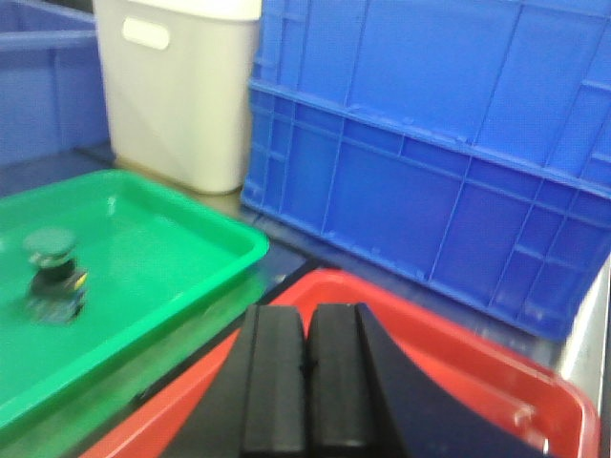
[request] Which is more close to camera, pixel (100,316) or pixel (293,81)?
A. pixel (293,81)
B. pixel (100,316)
[reply] B
[request] Depth to pixel (120,391), please.
A. 0.347 m
B. 0.220 m
[reply] A
[request] What's the distance from my viewpoint to pixel (234,396)?
A. 0.079 m
B. 0.054 m
C. 0.117 m
D. 0.172 m
[reply] A
[request] please estimate depth for pixel (221,257)
A. 0.511 m
B. 3.629 m
C. 0.982 m
D. 1.888 m
[reply] A
[request] How far does pixel (539,24) lie from the point of view of this shot?
A. 0.388 m
B. 0.809 m
C. 0.560 m
[reply] A
[request] the camera and pixel (209,194) less than 1 m apart?
A. Yes
B. No
[reply] A
[request] Could you work out the distance between pixel (234,396) and pixel (120,391)?
A. 0.958 m
B. 0.546 m
C. 0.311 m
D. 1.683 m
[reply] C
